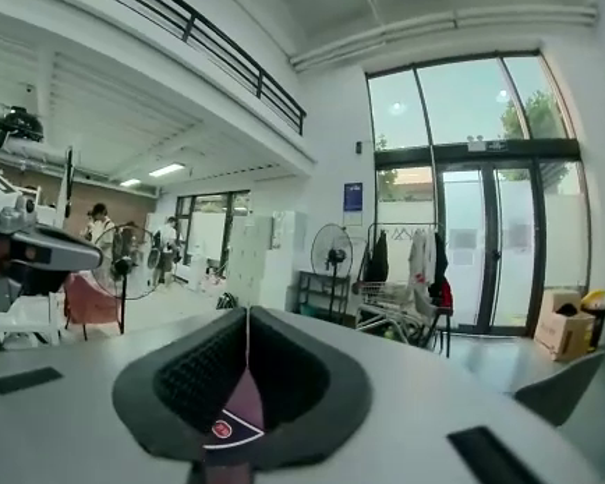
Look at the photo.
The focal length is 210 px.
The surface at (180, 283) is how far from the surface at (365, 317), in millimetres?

A string stretched from the surface at (365, 317) to the surface at (180, 283) would measure 4321 mm.

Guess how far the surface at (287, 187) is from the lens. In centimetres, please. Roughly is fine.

The z-distance from the camera to the surface at (287, 187) is 388 cm.

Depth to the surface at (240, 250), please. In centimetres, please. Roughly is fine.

The surface at (240, 250) lies at roughly 379 cm from the camera.

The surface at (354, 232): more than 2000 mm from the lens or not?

yes

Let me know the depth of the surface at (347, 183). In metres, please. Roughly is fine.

The camera sees the surface at (347, 183) at a depth of 3.39 m.

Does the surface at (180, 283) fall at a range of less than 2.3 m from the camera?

no

